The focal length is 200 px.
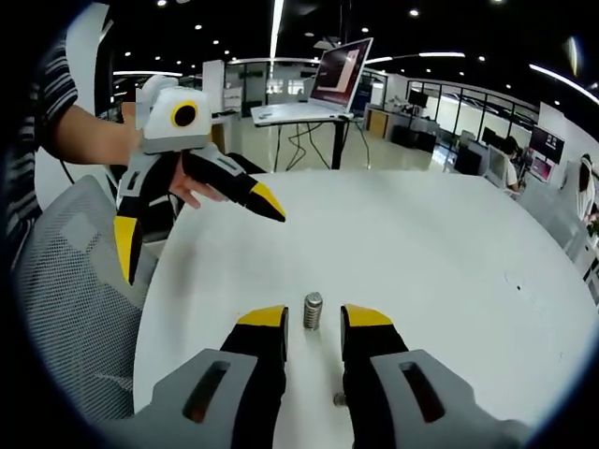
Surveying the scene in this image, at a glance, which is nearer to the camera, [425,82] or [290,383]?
[290,383]

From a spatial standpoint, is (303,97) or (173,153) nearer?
(173,153)

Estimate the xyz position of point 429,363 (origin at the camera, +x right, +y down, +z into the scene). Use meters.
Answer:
(0.044, 0.051, 0.047)

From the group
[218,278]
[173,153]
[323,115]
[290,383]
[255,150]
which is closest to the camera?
[290,383]

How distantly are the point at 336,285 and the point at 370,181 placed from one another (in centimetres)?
34.0

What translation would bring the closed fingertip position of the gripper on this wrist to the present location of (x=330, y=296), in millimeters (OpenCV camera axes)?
(23, 26, 92)

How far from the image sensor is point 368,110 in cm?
436.3

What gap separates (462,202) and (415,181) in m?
0.17

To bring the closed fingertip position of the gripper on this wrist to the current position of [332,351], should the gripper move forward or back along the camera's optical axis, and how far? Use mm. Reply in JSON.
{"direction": "forward", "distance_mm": 38}

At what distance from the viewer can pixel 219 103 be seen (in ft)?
13.33

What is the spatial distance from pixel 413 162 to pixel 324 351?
12.713 ft

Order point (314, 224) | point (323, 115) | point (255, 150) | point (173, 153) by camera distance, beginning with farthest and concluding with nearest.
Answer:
point (255, 150) → point (323, 115) → point (314, 224) → point (173, 153)

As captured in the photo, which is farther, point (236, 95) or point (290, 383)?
point (236, 95)

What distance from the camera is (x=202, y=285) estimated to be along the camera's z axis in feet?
0.71

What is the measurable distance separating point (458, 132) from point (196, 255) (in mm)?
5732

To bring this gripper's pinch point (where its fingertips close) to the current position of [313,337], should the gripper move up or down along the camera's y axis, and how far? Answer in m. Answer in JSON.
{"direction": "down", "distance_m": 0.055}

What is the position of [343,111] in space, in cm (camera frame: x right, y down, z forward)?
(10.0, -30.1, 47.8)

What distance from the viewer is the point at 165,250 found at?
10.19 inches

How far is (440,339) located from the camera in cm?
15.9

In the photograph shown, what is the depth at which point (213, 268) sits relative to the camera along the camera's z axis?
0.789 ft

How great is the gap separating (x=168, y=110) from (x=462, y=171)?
477.9 centimetres

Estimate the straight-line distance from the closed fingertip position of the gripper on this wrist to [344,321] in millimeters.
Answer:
41

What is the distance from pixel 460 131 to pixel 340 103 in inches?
207.26

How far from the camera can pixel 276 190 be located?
0.43 meters

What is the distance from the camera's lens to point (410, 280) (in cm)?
23.6

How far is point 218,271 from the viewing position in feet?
0.78

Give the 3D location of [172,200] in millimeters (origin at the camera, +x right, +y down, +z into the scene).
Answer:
(-586, -91, 716)
